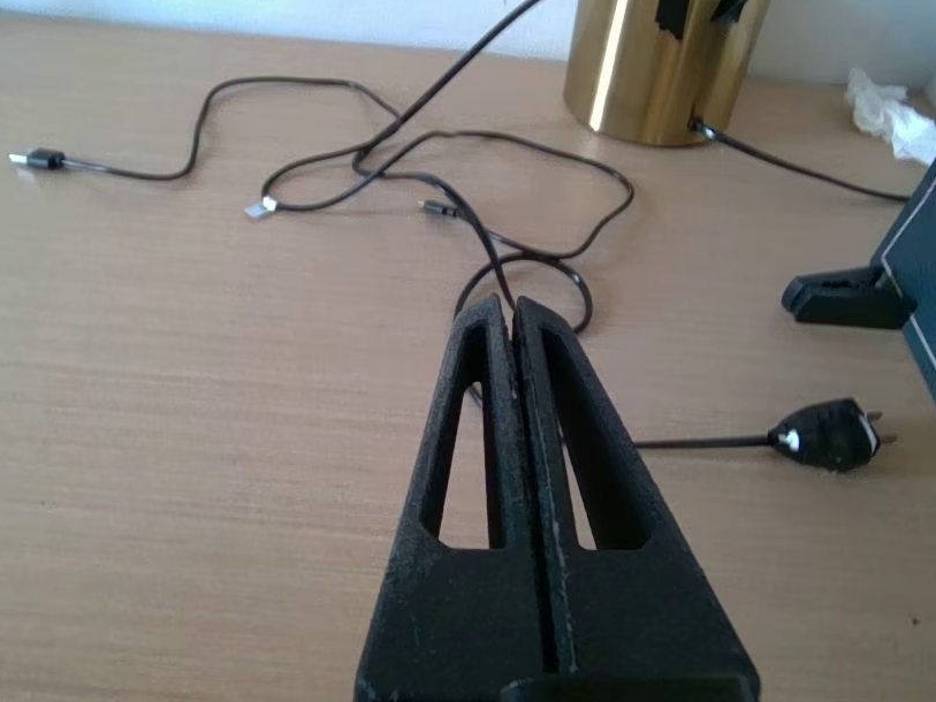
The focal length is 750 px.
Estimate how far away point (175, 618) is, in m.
0.275
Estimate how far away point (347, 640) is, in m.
0.273
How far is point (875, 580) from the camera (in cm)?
30.7
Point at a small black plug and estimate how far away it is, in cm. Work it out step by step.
Pixel: (824, 437)
Edges: (781, 454), (872, 423)
Span in pixels = √((872 - 781)² + (454 - 423)²) = 96 px
True span ≈ 4.6 cm
Distance from the camera = focal length × true span / span in pixels = 750 × 4.6 / 96 = 35.9 cm
